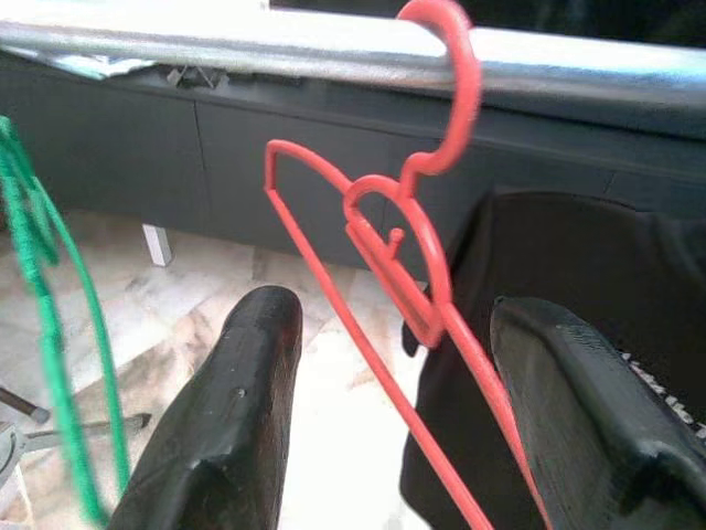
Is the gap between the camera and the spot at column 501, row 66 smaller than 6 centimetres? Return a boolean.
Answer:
false
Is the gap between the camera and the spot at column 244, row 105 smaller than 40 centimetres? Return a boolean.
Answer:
false
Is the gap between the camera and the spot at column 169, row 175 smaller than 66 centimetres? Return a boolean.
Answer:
false
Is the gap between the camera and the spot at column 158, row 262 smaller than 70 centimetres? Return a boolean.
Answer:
false
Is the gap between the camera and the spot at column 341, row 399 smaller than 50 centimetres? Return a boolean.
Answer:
false
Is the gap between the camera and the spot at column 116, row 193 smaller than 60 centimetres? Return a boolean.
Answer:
false
